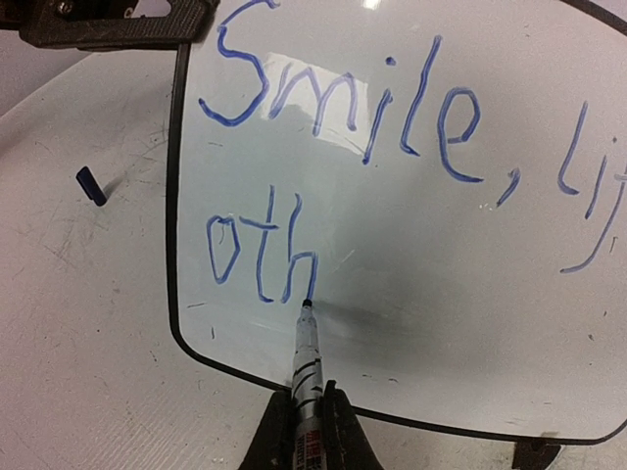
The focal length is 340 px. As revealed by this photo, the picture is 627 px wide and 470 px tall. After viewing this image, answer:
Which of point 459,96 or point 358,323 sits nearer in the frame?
point 459,96

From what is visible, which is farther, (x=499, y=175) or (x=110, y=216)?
(x=110, y=216)

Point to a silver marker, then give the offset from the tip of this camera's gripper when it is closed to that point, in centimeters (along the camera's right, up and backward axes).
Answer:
[310, 352], offset (-0.1, 1.2, -1.6)

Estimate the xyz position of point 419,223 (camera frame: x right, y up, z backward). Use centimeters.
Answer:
(4.2, 0.5, -12.0)

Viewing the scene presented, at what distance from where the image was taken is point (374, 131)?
0.368ft

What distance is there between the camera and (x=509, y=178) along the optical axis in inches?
4.14

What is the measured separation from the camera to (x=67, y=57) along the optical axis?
428 mm

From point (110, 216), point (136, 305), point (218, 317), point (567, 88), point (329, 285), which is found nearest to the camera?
point (567, 88)

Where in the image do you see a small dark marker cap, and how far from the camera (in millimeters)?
(90, 185), 245 millimeters

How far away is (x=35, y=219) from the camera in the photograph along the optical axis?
25.2 centimetres

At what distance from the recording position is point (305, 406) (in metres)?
0.09

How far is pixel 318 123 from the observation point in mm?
116

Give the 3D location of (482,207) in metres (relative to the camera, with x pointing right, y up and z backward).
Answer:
(0.064, 0.011, -0.112)

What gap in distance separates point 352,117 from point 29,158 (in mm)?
399

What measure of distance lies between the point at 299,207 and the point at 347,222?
1.9cm

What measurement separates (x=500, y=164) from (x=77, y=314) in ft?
0.89

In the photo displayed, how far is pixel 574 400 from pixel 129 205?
0.35 metres

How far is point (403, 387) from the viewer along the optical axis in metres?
0.15

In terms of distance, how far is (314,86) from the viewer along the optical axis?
0.11 m
